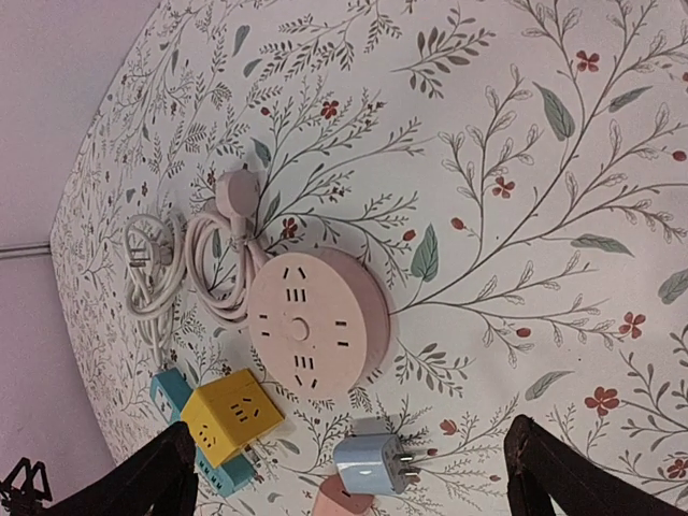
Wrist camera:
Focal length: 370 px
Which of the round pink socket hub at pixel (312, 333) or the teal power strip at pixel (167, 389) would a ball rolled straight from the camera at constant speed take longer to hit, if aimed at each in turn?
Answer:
the teal power strip
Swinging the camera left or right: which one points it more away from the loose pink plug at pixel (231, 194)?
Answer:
right
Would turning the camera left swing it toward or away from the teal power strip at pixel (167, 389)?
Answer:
toward
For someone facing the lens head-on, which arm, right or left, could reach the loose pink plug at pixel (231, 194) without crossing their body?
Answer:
right
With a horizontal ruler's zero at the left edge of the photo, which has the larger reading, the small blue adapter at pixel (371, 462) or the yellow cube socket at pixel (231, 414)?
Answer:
the small blue adapter
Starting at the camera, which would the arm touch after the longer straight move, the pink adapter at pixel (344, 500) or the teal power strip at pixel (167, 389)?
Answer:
the teal power strip
